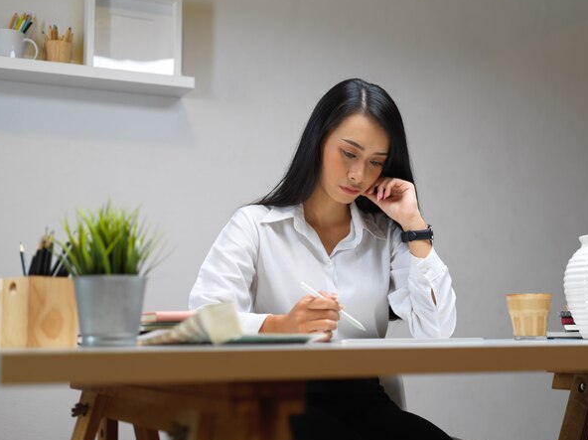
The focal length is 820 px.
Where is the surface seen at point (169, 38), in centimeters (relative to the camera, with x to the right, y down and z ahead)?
(-47, -68, 309)

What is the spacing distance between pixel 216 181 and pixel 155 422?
2.16 meters

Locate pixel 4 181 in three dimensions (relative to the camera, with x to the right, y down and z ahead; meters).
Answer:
(-1.01, -0.13, 2.88)

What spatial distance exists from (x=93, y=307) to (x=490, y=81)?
3.08 metres

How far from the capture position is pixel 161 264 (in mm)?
3091

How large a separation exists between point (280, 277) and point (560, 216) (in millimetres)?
2242

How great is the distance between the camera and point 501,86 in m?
3.82

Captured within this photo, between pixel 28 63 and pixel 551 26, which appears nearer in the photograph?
pixel 28 63

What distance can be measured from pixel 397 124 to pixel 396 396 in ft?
2.35

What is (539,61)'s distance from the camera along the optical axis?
393cm

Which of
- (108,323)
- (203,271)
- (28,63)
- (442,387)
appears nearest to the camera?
(108,323)

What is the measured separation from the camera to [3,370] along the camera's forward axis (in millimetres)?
756

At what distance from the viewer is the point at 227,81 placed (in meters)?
3.25

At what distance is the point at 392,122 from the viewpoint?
2184 mm

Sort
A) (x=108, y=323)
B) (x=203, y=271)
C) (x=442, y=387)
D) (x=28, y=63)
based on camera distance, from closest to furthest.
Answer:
(x=108, y=323), (x=203, y=271), (x=28, y=63), (x=442, y=387)

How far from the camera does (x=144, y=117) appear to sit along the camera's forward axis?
3.08 meters

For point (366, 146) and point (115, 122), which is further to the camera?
point (115, 122)

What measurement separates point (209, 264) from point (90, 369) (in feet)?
4.04

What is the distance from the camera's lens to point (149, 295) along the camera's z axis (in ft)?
10.0

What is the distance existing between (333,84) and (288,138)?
32cm

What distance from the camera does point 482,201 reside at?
372 cm

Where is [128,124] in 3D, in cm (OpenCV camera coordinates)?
(-61, -35, 306)
